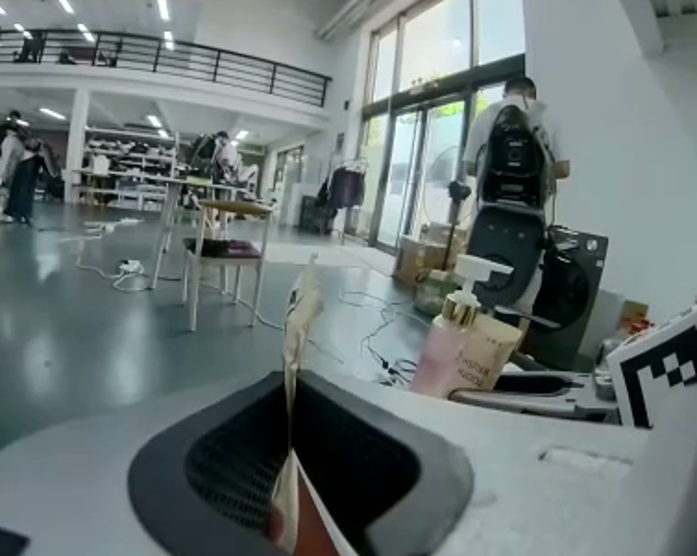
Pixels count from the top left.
<question>the camera and the spot at x=65, y=45 less than 1 meter apart?</question>
<answer>no</answer>
<question>I need to know if the spot at x=444, y=106 is closer than 2 meters to the camera.</question>
<answer>no</answer>
<question>Is the spot at x=400, y=217 at a shallower depth than the spot at x=466, y=346?</question>
<answer>no</answer>
<question>Any idea how far the spot at x=289, y=235 is from the spot at x=400, y=217?</question>
<answer>Roughly 1.78 meters.</answer>
<question>How far does the spot at x=270, y=176 lie from the point of view of this shot?</question>
<answer>I'd estimate 6.24 meters.</answer>
<question>What's the distance from my viewpoint to the spot at x=289, y=235?</question>
<answer>Approximately 4.45 meters.</answer>
